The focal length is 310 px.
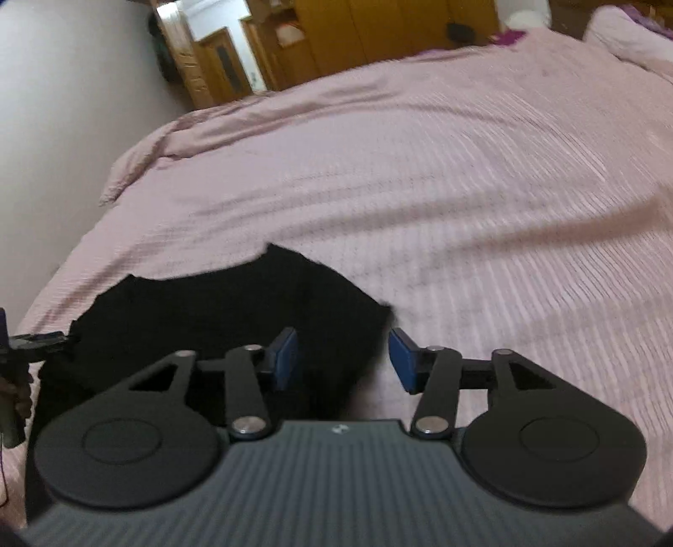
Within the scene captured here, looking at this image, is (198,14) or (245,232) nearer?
(245,232)

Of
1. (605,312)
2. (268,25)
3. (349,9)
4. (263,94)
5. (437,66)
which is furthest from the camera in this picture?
(268,25)

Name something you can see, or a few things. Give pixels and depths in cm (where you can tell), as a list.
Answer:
- bedspread [462,189]: 30.4 cm
- pillow [631,38]

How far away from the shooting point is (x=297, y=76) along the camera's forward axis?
245.6cm

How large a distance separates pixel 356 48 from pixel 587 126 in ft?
7.847

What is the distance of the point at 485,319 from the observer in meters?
0.205

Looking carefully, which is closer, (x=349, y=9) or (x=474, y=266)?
(x=474, y=266)

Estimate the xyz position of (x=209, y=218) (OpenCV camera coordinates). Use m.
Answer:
(-0.207, -0.068, 0.454)

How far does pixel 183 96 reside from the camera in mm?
2659

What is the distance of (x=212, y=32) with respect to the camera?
8.557 ft

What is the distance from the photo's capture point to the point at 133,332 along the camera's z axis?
12.22 inches

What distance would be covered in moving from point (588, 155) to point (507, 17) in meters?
2.530

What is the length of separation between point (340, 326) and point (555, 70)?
926mm

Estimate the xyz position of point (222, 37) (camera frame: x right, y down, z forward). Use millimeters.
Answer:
(-1324, -2477, 2601)

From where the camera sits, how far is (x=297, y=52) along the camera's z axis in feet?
7.549

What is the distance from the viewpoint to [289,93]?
0.902m

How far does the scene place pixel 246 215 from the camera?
1.380 feet

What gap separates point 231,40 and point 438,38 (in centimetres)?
218.5
